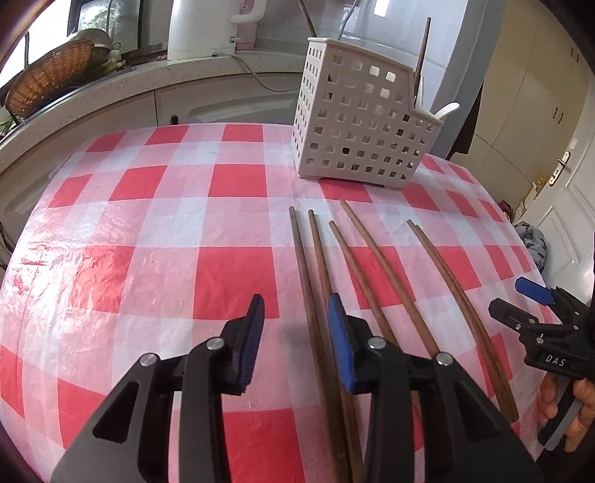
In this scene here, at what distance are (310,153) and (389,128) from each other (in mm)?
85

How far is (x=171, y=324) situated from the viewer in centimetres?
12.2

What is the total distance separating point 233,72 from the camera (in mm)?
342

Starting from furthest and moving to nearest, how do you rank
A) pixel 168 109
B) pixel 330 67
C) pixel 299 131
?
pixel 168 109 > pixel 299 131 > pixel 330 67

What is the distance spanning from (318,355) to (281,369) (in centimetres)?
2.4

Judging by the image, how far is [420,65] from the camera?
0.189 m

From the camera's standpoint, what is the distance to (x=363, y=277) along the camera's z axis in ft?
0.550

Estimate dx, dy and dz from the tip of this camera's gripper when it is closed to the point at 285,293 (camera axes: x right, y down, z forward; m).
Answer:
(-0.008, -0.002, 0.022)

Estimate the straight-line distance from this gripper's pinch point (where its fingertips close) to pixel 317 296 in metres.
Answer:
0.028

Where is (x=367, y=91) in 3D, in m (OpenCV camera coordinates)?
(0.062, -0.135, 0.162)

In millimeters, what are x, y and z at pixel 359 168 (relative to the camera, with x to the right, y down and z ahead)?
(68, -82, 234)

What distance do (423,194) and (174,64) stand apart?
1.463 ft

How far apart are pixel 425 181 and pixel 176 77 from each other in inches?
17.65

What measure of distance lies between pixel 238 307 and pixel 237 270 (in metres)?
0.028

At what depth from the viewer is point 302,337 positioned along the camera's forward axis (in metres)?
0.134

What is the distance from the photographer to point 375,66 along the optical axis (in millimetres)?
141

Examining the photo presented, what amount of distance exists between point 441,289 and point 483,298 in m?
0.069

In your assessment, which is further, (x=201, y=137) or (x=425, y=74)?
(x=425, y=74)

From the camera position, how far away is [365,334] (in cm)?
8.4

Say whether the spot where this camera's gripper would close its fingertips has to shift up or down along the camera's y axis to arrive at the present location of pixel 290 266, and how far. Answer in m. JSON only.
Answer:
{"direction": "up", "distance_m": 0.019}

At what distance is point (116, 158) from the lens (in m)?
0.216

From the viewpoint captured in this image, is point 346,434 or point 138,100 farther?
point 138,100

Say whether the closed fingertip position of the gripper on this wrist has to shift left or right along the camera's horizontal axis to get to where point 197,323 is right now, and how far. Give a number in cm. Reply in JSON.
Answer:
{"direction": "left", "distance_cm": 6.1}

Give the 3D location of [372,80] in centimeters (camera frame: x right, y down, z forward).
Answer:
(6.5, -14.1, 15.3)

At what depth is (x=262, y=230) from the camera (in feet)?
0.602

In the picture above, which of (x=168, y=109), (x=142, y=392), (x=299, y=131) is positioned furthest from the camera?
(x=168, y=109)
